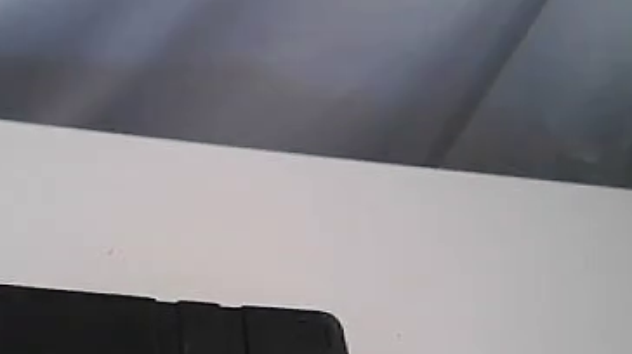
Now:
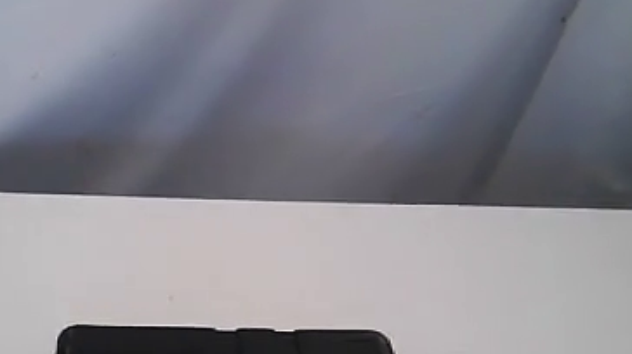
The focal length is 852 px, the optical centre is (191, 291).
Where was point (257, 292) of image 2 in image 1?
[205, 252]
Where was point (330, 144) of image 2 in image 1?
[296, 86]
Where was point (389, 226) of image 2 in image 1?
[351, 187]
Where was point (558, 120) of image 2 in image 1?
[535, 82]
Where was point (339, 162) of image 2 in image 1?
[303, 105]
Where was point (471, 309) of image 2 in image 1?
[428, 288]
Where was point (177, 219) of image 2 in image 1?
[125, 161]
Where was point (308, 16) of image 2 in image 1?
out of view
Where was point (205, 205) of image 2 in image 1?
[156, 147]
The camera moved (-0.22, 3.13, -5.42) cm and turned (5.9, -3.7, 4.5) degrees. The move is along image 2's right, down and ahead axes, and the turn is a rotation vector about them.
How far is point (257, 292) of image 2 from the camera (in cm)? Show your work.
Match in image 1: (205, 252)
Lens distortion: small
With the camera's turn undone = (205, 252) rotated by (-5.9, 3.7, -4.5) degrees = (261, 337)
Disparity in y = 337 - 292 = 45 px
Pixels from centre = 337 - 291 = 46 px
Depth = (focal length * move down - pixels from centre * move ahead) / disparity = (852 * 3.13 - 46 * (-5.42)) / 45 = (2666.76 - (-249.32)) / 45 = 2916.08 / 45 = 64.8 cm
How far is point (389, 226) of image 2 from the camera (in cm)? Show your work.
Match in image 1: (351, 187)
Lens distortion: small
With the camera's turn undone = (351, 187) rotated by (-5.9, 3.7, -4.5) degrees = (402, 260)
Disparity in y = 260 - 226 = 34 px
Pixels from centre = 260 - 291 = -31 px
Depth = (focal length * move down - pixels from centre * move ahead) / disparity = (852 * 3.13 - (-31) * (-5.42)) / 34 = (2666.76 - 168.02) / 34 = 2498.74 / 34 = 73.5 cm
